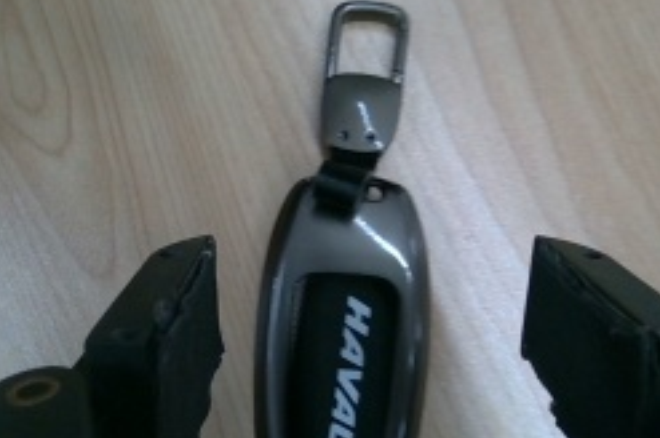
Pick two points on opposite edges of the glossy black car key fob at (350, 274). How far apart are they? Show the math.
True size ≈ 3.8 cm
Edge pixels: (266, 270), (426, 279)
Size in pixels = √((426 - 266)² + (279 - 270)²) = 160 px
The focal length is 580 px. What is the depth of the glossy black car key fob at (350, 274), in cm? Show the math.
Depth = focal length × true size / size in pixels = 580 × 3.8 / 160 = 13.8 cm
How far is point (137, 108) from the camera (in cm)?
15.9
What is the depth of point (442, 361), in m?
0.151
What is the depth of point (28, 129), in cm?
15.9
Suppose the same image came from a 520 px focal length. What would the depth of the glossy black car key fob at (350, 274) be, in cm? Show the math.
Depth = focal length × true size / size in pixels = 520 × 3.8 / 160 = 12.3 cm
